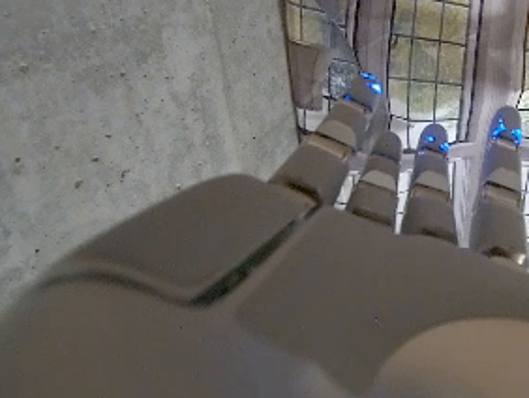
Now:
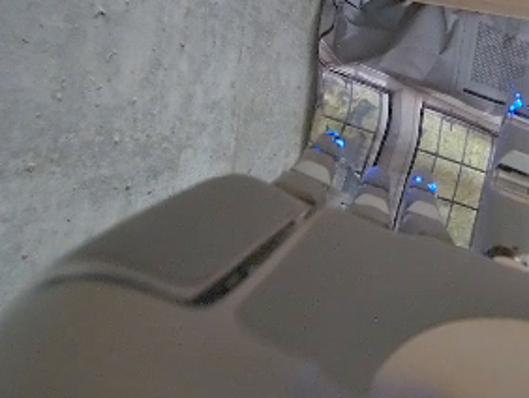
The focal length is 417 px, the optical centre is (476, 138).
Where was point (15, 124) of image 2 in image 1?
out of view
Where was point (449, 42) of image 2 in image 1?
out of view
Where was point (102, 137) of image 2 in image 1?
[78, 28]
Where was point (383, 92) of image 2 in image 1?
out of view
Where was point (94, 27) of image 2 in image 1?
out of view
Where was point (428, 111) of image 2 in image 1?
out of view
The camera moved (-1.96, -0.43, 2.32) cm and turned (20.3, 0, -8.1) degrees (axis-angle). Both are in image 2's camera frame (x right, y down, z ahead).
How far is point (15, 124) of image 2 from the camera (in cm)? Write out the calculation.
Same point in image 1: out of view, so can't triangulate
Estimated depth: about 34.3 cm
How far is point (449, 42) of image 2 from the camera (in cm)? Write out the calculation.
Same point in image 1: out of view, so can't triangulate
Estimated depth: about 81.7 cm
